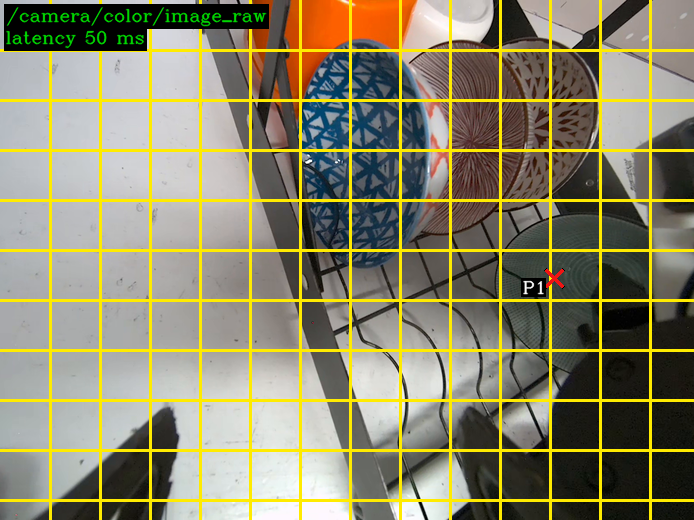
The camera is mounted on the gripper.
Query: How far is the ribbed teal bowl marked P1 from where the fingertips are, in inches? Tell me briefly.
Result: I estimate 9.3 inches.
